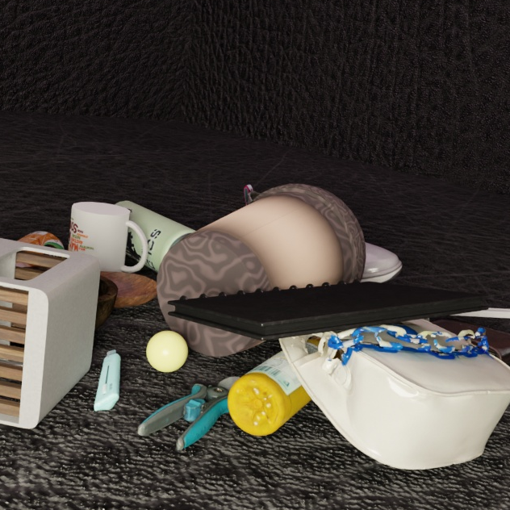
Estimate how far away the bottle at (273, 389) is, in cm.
69.3
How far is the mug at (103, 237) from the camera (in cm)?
97.8
